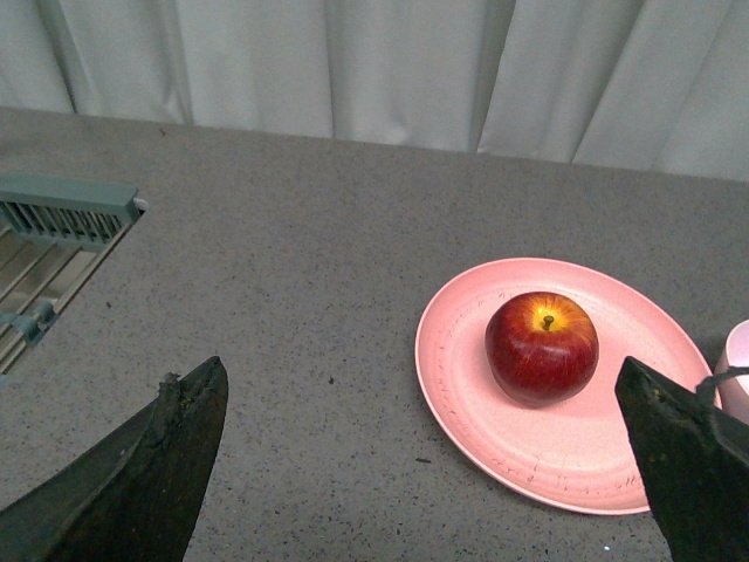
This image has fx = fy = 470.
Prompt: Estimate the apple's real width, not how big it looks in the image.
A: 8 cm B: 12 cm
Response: A

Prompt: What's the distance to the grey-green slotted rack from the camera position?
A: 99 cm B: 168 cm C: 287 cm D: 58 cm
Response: D

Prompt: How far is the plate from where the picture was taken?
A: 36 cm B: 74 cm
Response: A

